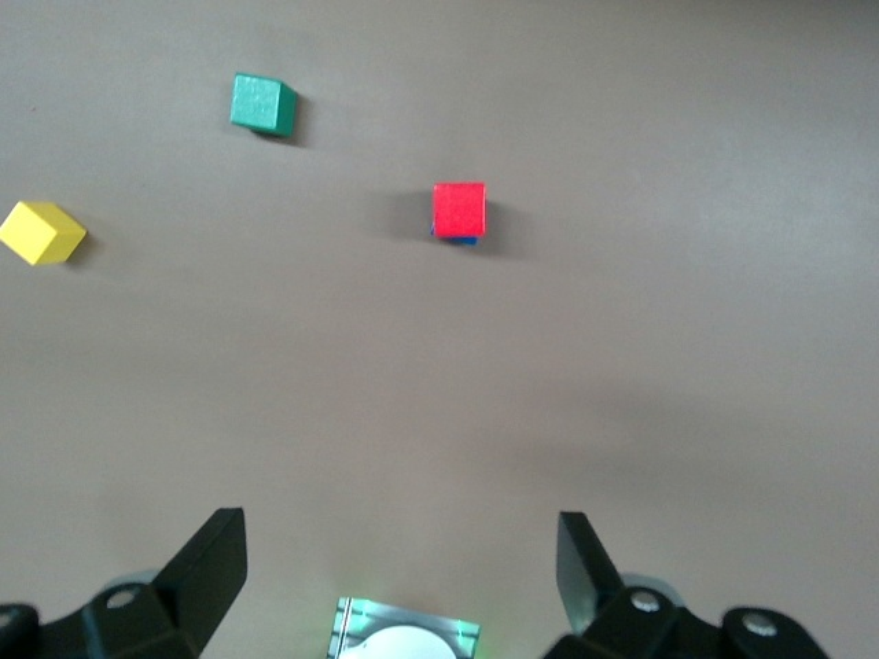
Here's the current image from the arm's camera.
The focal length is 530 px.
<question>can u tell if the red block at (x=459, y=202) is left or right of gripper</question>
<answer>right</answer>
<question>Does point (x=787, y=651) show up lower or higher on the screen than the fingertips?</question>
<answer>lower</answer>
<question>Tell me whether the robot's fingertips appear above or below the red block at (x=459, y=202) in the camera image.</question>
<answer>below</answer>
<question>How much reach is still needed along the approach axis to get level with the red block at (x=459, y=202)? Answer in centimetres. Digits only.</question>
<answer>37.0</answer>
